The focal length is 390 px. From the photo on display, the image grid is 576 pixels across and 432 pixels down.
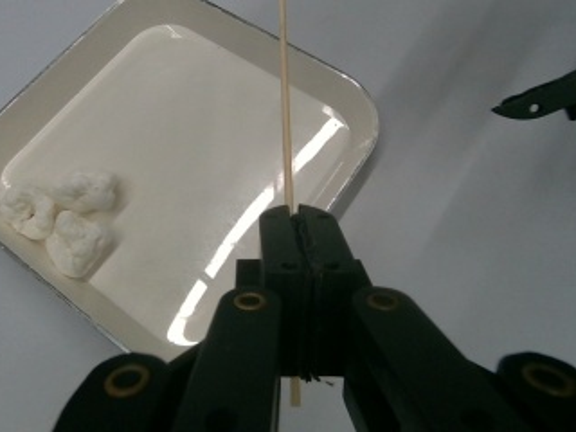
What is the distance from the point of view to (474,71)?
0.689 ft

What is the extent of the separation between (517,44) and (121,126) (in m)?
0.212

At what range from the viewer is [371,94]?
0.667 ft

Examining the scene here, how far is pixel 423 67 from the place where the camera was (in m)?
0.210

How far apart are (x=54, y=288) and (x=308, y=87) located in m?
0.146

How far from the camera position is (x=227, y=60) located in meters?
0.204

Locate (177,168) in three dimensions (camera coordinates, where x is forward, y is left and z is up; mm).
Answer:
(183, 53, 23)

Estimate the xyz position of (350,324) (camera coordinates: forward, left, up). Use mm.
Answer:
(75, -12, -21)

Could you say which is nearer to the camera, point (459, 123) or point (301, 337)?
point (301, 337)

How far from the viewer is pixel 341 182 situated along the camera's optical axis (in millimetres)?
174

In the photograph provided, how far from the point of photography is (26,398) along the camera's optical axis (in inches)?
5.78

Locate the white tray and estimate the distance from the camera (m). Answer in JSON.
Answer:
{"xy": [341, 99], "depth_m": 0.190}

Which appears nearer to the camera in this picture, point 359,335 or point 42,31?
point 359,335

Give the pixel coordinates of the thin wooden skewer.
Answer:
(283,99)

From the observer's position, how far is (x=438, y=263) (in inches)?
6.87

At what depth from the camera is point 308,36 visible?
214 mm

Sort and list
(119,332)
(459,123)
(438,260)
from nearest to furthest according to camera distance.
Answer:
1. (119,332)
2. (438,260)
3. (459,123)

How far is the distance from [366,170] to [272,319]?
133 millimetres

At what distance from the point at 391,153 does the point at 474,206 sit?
4.4cm
